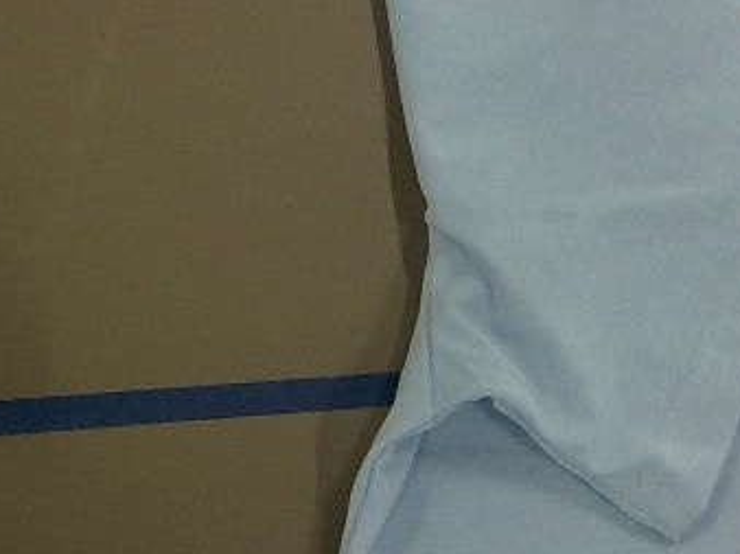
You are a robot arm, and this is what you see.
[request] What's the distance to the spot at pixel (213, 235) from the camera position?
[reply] About 0.313 m.
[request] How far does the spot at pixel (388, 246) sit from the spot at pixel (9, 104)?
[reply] About 0.128 m.
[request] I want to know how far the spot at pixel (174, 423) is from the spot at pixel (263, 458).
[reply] About 0.028 m.
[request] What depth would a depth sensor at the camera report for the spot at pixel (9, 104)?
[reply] About 0.306 m.
